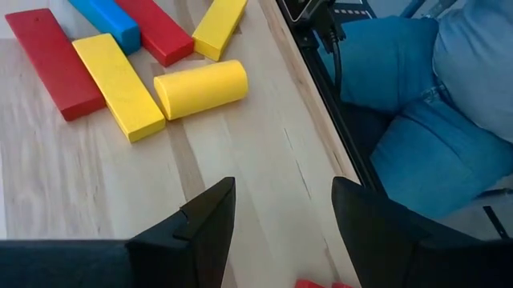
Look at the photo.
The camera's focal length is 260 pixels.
If someone blew on the yellow block at [131, 103] from the side facing away from the middle of the photo, which way would it drift in the image, right or left?
Answer: right
Which side of the frame, left or right, would you cut away to lose the yellow bar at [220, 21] while keeping the yellow block at [131, 103]?
Answer: right
Scanning the photo bottom row first and moving up, which gets encountered later, the yellow bar or the red block at [61, 69]?
Answer: the yellow bar
A crop window starts centred on the image; to move it farther from the red block at [61, 69], should it slide left or right?
Answer: right
If the image's left-right axis were kept as is, which side of the yellow bar would the red block at [61, 69] be on: right or left?
Answer: left
